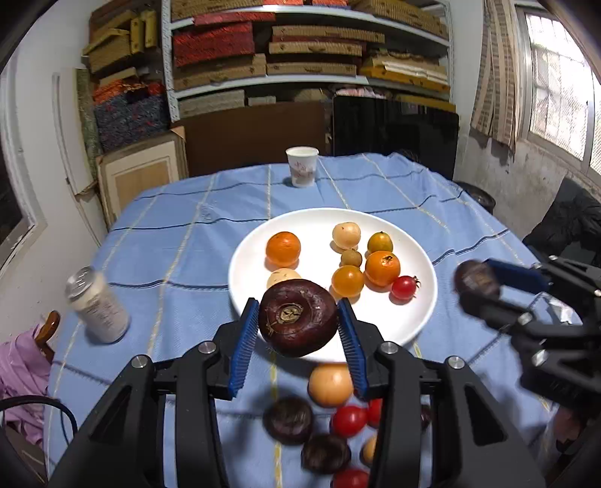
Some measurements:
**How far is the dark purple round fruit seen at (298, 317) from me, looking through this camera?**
around 10.8 centimeters

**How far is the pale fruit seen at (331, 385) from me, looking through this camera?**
around 17.2 centimeters

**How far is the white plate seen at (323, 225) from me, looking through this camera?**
around 36.9 centimeters

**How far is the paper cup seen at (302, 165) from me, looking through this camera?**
around 48.8 centimeters

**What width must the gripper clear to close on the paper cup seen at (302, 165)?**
around 6.2 centimeters

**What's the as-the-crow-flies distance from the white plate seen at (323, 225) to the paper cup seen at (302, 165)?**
around 19.0 centimeters

